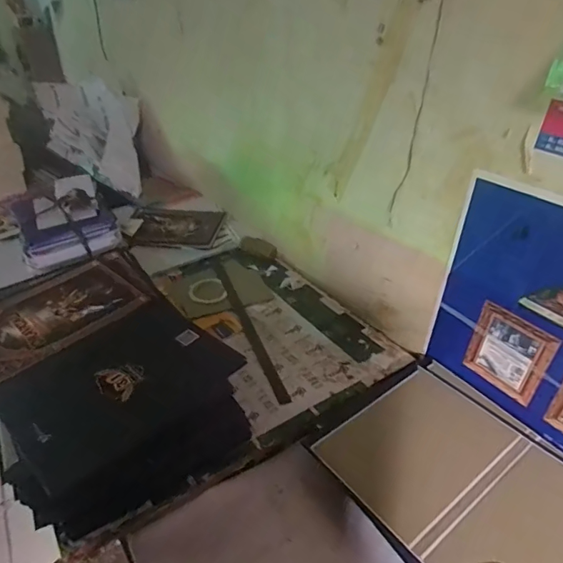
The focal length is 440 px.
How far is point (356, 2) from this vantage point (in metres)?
0.788

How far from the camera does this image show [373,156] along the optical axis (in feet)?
2.818

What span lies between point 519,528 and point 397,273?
1.542ft

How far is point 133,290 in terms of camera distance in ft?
2.642

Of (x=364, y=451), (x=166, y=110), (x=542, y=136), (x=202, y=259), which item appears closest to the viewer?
(x=542, y=136)

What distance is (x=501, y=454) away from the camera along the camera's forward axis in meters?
0.719

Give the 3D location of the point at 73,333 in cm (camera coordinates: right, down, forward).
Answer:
(-35.3, 8.8, 72.7)

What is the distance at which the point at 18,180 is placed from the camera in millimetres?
1752

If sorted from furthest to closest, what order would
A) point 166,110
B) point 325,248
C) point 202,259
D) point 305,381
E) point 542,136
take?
point 166,110
point 202,259
point 325,248
point 305,381
point 542,136

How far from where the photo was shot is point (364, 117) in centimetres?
84.6

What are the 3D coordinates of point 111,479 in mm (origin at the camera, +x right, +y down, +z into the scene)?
(-247, 287, 619)

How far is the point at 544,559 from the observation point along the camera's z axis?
59.2 centimetres

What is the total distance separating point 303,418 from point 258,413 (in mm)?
81

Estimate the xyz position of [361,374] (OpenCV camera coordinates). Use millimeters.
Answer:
(155, 183, 880)

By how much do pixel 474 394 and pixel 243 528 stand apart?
1.510 feet

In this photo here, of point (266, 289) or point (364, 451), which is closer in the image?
point (364, 451)

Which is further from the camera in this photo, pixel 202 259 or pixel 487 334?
pixel 202 259

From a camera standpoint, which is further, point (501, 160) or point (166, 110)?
point (166, 110)

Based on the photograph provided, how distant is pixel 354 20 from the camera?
0.805 meters

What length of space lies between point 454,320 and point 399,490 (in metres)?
0.319

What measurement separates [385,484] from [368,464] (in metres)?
0.037

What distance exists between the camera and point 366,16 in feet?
2.551

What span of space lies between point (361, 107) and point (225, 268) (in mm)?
550
